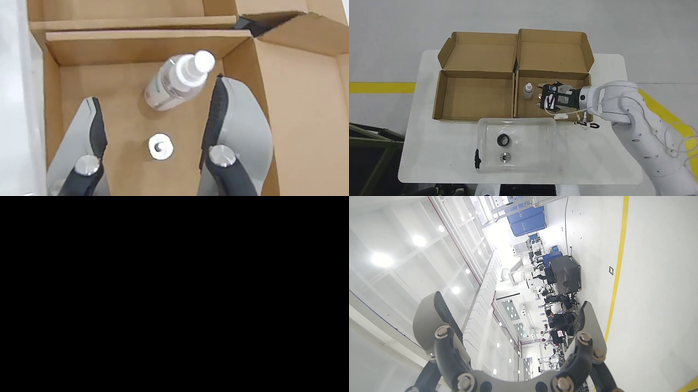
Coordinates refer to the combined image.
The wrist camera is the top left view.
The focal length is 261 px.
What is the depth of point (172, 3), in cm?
34.0
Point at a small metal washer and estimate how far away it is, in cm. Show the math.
Pixel: (162, 147)
Edge pixels: (160, 133), (160, 160)
Size in pixels = 160 − 133 = 27 px
True size ≈ 3.0 cm
Distance = focal length × true size ÷ size in pixels = 261 × 3.0 ÷ 27 = 29.0 cm
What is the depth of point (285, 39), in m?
0.298
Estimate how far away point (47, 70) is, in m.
0.239
